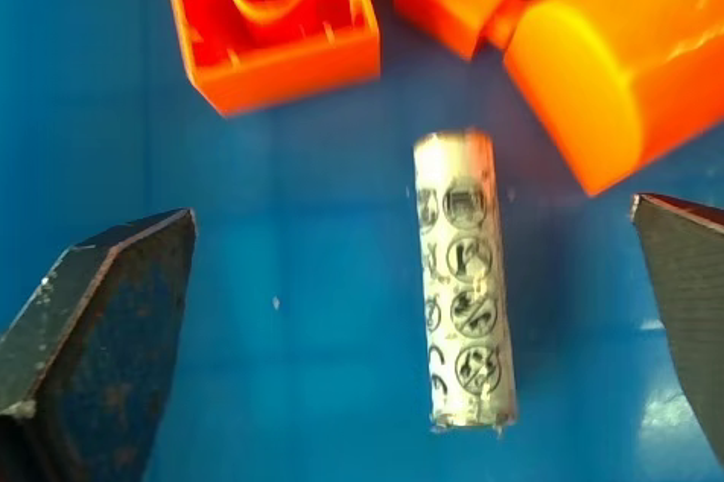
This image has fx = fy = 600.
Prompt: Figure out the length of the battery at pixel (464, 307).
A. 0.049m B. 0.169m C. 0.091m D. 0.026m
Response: A

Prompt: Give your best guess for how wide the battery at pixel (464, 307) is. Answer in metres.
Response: 0.014m.

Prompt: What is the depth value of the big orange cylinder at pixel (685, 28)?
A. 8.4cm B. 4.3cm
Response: A

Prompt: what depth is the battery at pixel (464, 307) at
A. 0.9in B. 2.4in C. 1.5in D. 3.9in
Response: D

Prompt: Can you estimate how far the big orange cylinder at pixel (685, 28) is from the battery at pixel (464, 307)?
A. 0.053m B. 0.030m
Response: A

